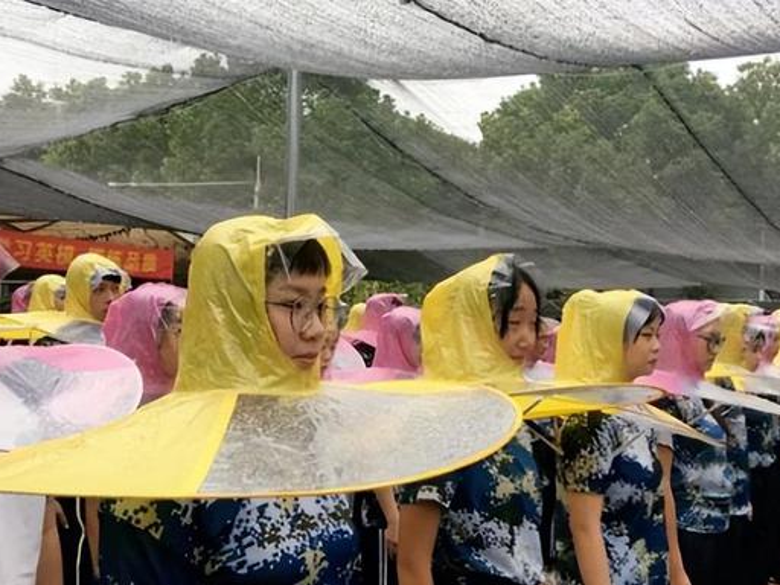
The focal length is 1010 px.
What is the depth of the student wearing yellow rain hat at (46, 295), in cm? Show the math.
Endpoints: (30, 292), (65, 292)
Physical size: about 19.8 cm
Size in the image = 65 - 30 = 35 px
Depth = focal length * physical size / size in the image = 1010 * 19.8 / 35 = 571.4 cm
